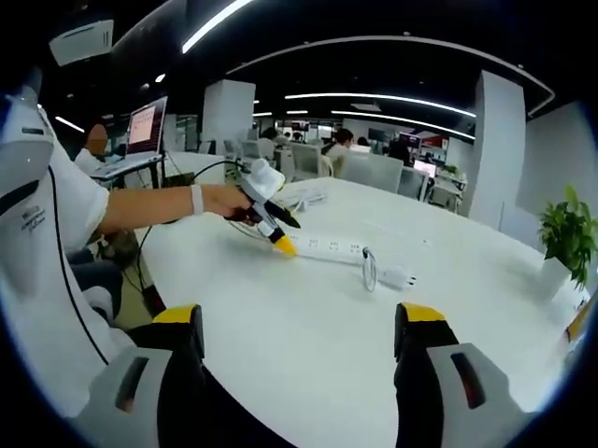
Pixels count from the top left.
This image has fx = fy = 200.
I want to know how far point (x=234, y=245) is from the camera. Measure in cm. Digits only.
43.5
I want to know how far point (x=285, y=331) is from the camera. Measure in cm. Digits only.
24.4
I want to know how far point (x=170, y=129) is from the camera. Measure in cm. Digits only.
430.5
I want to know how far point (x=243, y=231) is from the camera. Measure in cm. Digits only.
50.2
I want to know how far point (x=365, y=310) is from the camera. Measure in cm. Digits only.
28.5
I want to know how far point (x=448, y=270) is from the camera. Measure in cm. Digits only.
38.0
